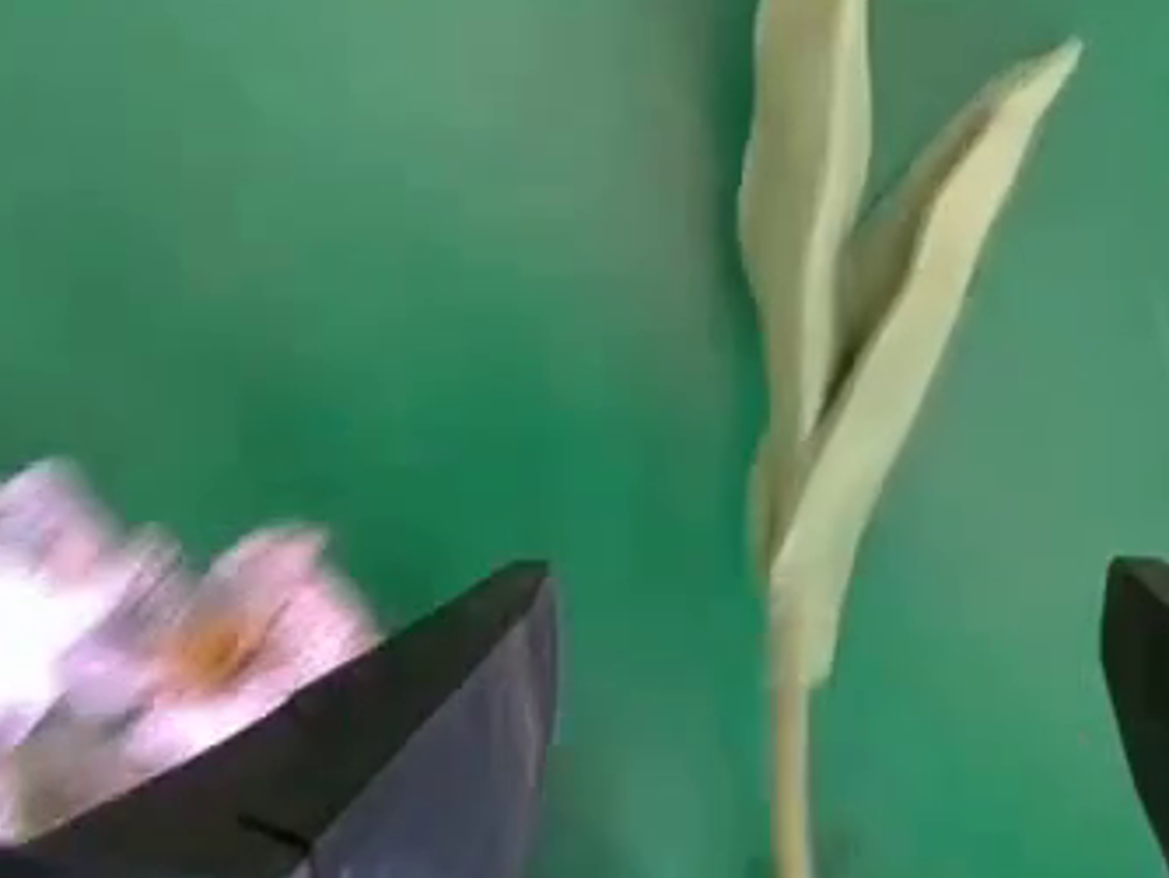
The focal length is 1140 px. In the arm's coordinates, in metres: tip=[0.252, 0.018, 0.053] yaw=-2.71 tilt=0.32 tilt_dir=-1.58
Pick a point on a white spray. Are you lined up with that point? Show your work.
White spray: at (8, 634)
Where the gripper would land: (763, 528)
Error right in the picture ≈ -0.098 m
Error up in the picture ≈ -0.013 m
Picture right, in the arm's axes = (cos(yaw), sin(yaw)) = (cos(-2.71), sin(-2.71)) = (-0.908, -0.418)
Picture up, in the arm's axes = (-sin(yaw), cos(yaw)) = (0.418, -0.908)
Move = error right * picture right + error up * picture up = -0.098 * (-0.908, -0.418) + (-0.013) * (0.418, -0.908) = (0.084, 0.053) m
Target = tip + move = (0.252, 0.018) + (0.084, 0.053) = (0.336, 0.071) m
Length of the move = sqrt(0.084^2 + 0.053^2) = 0.099 m
Lined up (within 0.02 m)? 0.099 >= 0.02, so no
